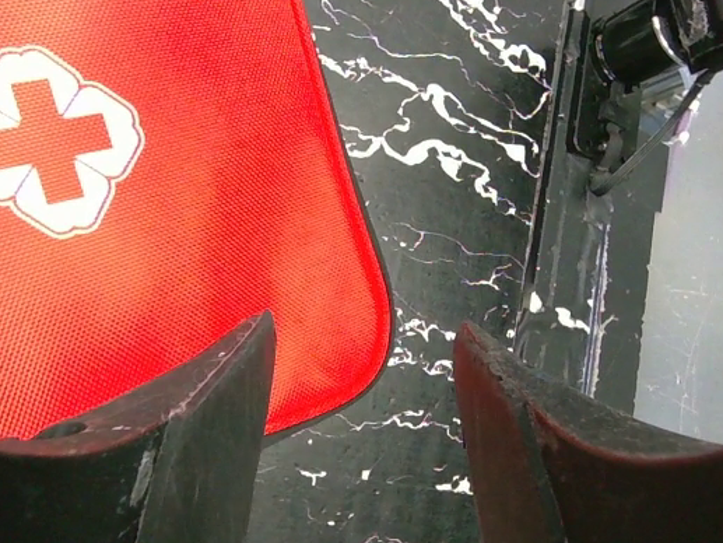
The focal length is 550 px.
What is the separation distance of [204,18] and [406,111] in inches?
7.19

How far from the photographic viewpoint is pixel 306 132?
0.230 meters

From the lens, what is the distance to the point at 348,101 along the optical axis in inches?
13.92

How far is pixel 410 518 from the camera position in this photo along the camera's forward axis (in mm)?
350

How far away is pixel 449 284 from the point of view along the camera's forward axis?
1.232ft

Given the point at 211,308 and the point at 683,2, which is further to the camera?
the point at 683,2

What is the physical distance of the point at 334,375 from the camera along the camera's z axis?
0.750 ft

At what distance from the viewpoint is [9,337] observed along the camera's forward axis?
0.580ft

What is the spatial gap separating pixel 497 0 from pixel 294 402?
350 mm

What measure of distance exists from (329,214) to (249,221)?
3.5 centimetres

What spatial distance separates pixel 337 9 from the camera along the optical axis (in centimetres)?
35.5

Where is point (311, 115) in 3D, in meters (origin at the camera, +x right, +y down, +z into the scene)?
(-0.021, -0.066, 0.231)

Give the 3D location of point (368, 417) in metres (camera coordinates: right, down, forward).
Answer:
(0.004, 0.091, 0.343)

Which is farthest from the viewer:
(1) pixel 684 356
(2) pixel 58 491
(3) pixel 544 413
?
(1) pixel 684 356

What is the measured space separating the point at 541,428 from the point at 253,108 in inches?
7.16

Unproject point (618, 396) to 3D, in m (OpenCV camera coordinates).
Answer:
(0.205, 0.099, 0.433)

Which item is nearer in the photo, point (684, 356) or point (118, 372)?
point (118, 372)

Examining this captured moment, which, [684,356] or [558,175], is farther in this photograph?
[684,356]

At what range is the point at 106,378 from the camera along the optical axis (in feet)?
0.619

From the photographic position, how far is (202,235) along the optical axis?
207mm

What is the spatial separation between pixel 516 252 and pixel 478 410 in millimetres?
309

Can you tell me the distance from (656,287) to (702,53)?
0.190m

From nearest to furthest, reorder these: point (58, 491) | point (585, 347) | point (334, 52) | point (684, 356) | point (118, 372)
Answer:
point (58, 491) < point (118, 372) < point (334, 52) < point (585, 347) < point (684, 356)
